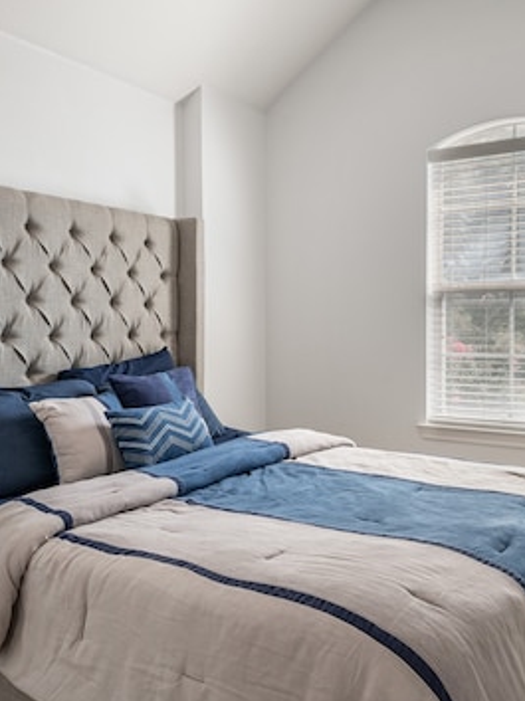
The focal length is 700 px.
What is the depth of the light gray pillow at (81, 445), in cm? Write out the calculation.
Edges: (61, 397), (85, 480)
True span ≈ 28.8 cm
Span in the image = √((85 − 61)² + (480 − 397)²) = 86 px
Distance = focal length × true span / span in the image = 700 × 28.8 / 86 = 234.4 cm
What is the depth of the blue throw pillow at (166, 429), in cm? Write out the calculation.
Edges: (114, 442), (206, 421)
True span ≈ 32.9 cm
Span in the image = √((206 − 114)² + (442 − 421)²) = 94 px
Distance = focal length × true span / span in the image = 700 × 32.9 / 94 = 245.0 cm
